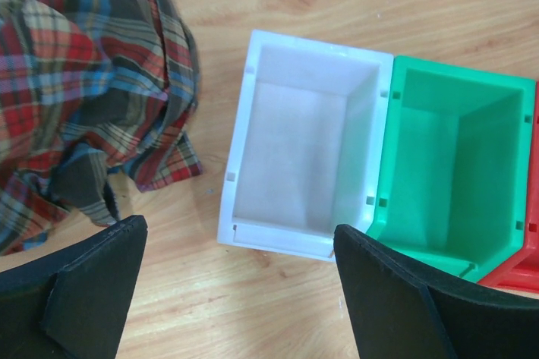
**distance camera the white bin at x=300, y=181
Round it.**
roughly 0.34 m

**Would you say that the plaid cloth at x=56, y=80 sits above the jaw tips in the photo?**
yes

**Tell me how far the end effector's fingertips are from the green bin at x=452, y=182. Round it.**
roughly 0.29 m

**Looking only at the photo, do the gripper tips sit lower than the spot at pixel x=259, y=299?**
no

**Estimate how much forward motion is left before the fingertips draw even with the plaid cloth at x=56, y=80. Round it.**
roughly 0.11 m

